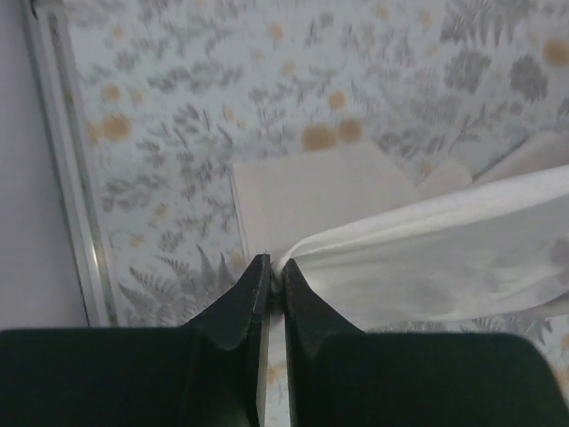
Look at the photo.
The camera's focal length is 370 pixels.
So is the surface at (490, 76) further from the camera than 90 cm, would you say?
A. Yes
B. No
B
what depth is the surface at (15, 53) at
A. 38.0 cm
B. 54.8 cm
A
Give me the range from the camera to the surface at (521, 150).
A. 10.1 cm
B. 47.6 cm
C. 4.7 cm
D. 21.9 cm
B
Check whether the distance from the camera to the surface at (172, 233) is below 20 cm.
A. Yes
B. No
B
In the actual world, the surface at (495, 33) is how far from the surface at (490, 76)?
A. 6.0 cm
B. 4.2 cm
A
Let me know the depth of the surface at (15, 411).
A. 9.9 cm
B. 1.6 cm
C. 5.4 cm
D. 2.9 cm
D
